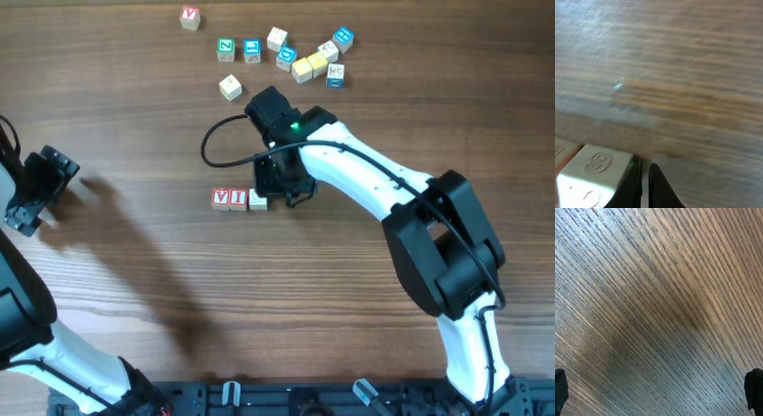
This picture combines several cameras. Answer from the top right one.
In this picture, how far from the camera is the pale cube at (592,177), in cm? 8.6 cm
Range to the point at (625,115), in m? 0.101 m
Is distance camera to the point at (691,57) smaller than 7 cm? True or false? false
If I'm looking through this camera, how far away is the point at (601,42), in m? 0.089 m
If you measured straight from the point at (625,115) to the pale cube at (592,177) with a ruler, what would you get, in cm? 3.5 cm
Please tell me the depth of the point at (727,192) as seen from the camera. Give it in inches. 4.2 in
